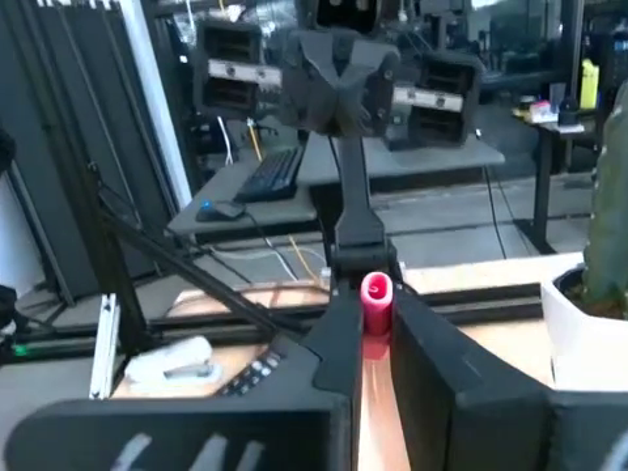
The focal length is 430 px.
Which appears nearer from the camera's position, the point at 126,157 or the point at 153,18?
the point at 126,157

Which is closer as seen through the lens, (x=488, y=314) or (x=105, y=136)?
(x=488, y=314)

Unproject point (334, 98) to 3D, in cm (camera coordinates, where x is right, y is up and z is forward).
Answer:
(1.3, 8.7, 27.0)

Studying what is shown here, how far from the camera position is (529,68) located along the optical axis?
320.5cm

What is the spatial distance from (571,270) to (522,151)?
3.325 meters

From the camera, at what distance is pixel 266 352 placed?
0.573 metres

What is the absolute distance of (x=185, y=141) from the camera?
3.486 metres

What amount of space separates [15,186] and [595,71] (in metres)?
3.206

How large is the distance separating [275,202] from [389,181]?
29.3cm

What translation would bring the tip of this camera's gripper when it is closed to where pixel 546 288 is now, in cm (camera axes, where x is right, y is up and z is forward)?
(22.6, -3.7, 31.9)

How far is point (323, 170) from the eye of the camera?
37.49 inches

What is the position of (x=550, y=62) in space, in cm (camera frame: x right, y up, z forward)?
(183.7, 134.9, 316.2)

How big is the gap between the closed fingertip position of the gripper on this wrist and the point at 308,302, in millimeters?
615

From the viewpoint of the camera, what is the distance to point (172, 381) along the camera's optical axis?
584 millimetres

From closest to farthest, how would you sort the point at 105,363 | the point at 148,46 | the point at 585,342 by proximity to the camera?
the point at 585,342 → the point at 105,363 → the point at 148,46

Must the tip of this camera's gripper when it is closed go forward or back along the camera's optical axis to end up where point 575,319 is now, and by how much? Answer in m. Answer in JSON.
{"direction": "forward", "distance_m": 0.276}

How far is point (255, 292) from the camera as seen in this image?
778mm

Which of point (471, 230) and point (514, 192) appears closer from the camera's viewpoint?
point (471, 230)

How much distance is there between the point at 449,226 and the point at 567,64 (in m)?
1.590

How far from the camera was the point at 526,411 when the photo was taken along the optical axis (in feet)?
0.136

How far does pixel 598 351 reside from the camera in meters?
0.377

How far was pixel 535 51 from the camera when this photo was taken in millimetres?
3160

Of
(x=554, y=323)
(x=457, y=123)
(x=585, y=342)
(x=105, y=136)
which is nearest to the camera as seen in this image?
(x=457, y=123)

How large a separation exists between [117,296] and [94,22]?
2924 mm

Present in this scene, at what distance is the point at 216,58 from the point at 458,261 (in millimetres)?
2401

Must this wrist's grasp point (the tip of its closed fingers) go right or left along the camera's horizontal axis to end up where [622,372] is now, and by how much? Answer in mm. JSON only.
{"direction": "right", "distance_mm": 271}

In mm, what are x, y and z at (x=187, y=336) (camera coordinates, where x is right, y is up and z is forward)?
(-194, -157, 664)
